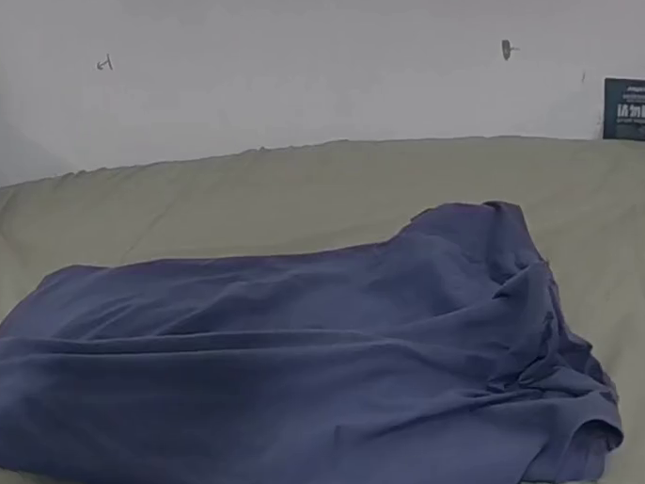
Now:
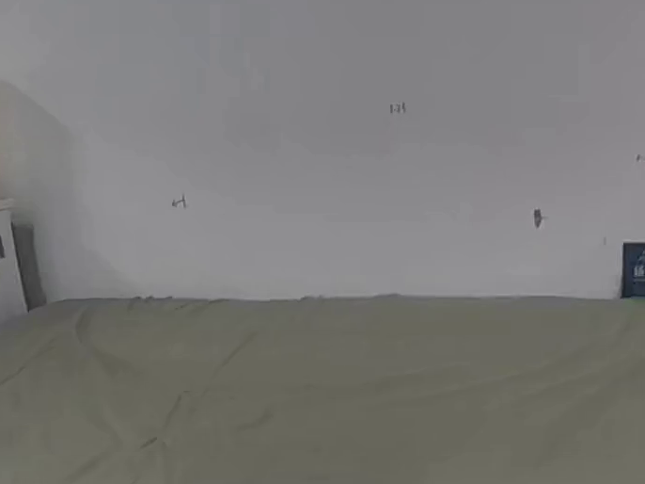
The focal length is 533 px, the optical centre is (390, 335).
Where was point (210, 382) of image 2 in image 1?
[124, 256]
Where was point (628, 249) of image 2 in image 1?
[610, 85]
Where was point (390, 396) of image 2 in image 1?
[328, 253]
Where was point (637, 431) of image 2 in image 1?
[631, 291]
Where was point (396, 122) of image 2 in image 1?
out of view
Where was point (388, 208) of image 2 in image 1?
[335, 45]
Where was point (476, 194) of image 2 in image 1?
[434, 24]
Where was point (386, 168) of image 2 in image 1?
[331, 0]
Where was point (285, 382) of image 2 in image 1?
[208, 246]
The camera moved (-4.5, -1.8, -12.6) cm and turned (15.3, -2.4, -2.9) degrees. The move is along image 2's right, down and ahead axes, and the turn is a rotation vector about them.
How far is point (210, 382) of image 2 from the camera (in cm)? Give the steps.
Same point in image 1: (124, 256)
Lens distortion: too large to triangulate
Estimated depth ~ 80.3 cm
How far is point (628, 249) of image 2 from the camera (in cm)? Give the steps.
Same point in image 1: (610, 85)
Lens distortion: too large to triangulate
Estimated depth ~ 126.4 cm
